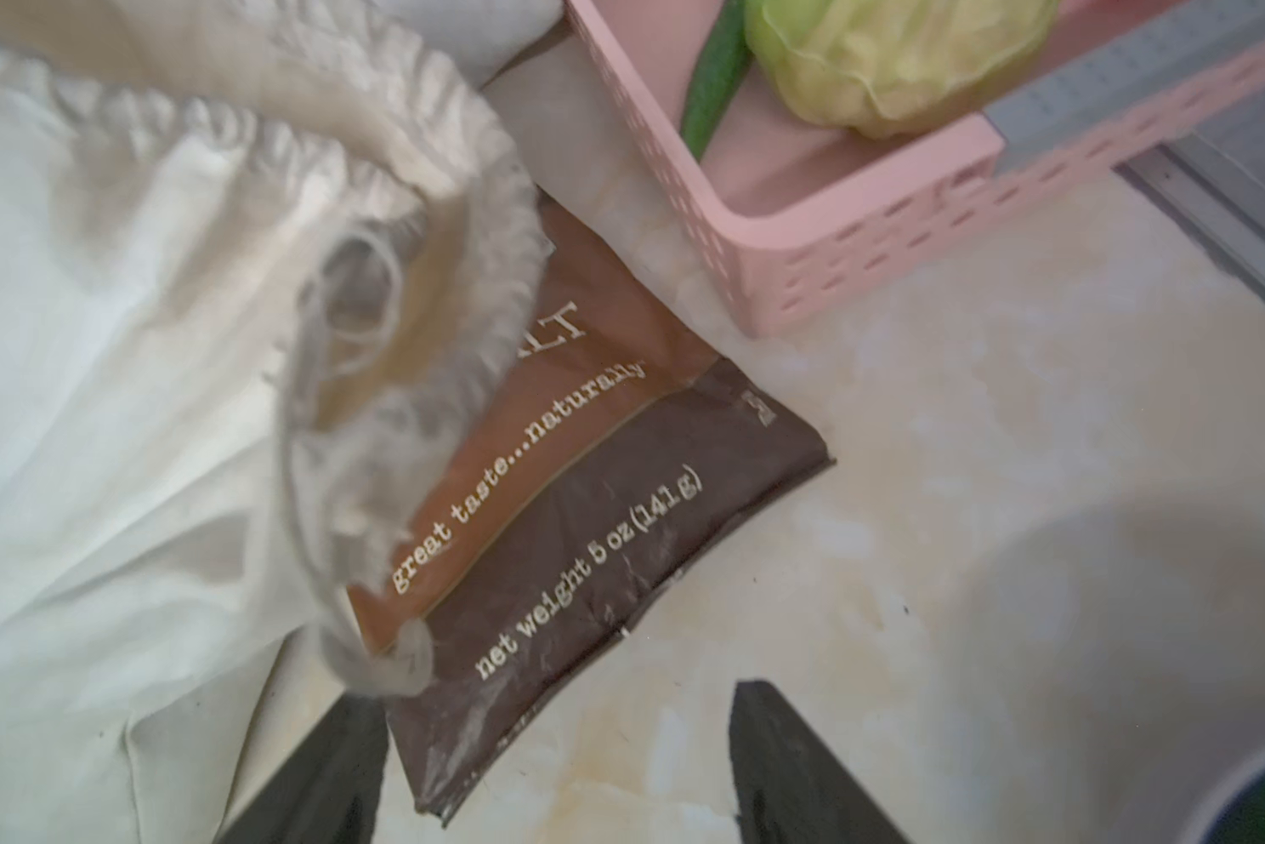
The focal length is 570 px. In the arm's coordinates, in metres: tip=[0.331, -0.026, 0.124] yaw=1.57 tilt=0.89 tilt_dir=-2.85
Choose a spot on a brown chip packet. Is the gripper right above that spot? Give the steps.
Brown chip packet: pixel (628, 448)
Where the gripper would land: (666, 656)
Gap right in the image ≈ -0.004 m
Gap up in the image ≈ 0.057 m
Image right, in the arm's axes = (cos(yaw), sin(yaw)) = (cos(1.57), sin(1.57)) = (0.001, 1.000)
Image up, in the arm's axes = (-sin(yaw), cos(yaw)) = (-1.000, 0.001)
Move = gap right × image right + gap up × image up = -0.004 × (0.001, 1.000) + 0.057 × (-1.000, 0.001) = (-0.057, -0.004) m
Goal = tip + move = (0.331, -0.026) + (-0.057, -0.004) = (0.274, -0.030) m
Length of the move = √((-0.057)² + (-0.004)²) = 0.057 m
Lined up (within 0.02 m)? 0.057 ≥ 0.02, so no
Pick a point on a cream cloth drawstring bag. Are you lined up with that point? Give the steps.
Cream cloth drawstring bag: pixel (163, 211)
Where the gripper would land: (666, 656)
Gap right in the image ≈ -0.042 m
Gap up in the image ≈ 0.061 m
Image right, in the arm's axes = (cos(yaw), sin(yaw)) = (cos(1.57), sin(1.57)) = (0.001, 1.000)
Image up, in the arm's axes = (-sin(yaw), cos(yaw)) = (-1.000, 0.001)
Move = gap right × image right + gap up × image up = -0.042 × (0.001, 1.000) + 0.061 × (-1.000, 0.001) = (-0.061, -0.042) m
Goal = tip + move = (0.331, -0.026) + (-0.061, -0.042) = (0.270, -0.068) m
Length of the move = √((-0.061)² + (-0.042)²) = 0.074 m
Lined up (within 0.02 m)? 0.074 ≥ 0.02, so no
